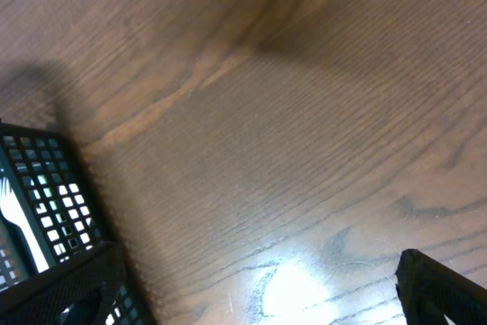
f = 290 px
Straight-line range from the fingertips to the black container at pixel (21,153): 25 centimetres.
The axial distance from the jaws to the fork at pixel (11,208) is 19 centimetres.
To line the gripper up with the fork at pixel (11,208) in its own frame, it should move 26 centimetres left and 10 centimetres down.
